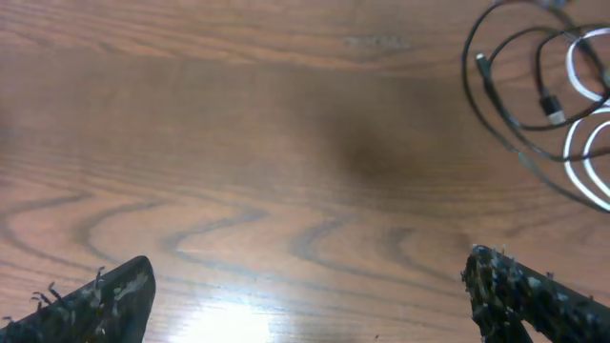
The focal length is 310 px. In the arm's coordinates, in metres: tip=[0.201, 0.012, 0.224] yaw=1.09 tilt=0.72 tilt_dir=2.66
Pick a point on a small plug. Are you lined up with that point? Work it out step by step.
Small plug: at (551, 103)
Spot straight below the gripper: (302, 270)
Gap right in the image: about 0.289 m
Gap up in the image: about 0.187 m
Image right, in the arm's axes = (cos(yaw), sin(yaw)) = (cos(1.09), sin(1.09)) = (0.462, 0.887)
Image up, in the arm's axes = (-sin(yaw), cos(yaw)) = (-0.887, 0.462)
Move = gap right * image right + gap up * image up = 0.289 * (0.462, 0.887) + 0.187 * (-0.887, 0.462) = (-0.032, 0.343) m
Target = tip + move = (0.201, 0.012) + (-0.032, 0.343) = (0.169, 0.355) m
Length of the move = sqrt((-0.032)^2 + 0.343^2) = 0.344 m
Lined up (within 0.02 m)? 0.344 >= 0.02, so no
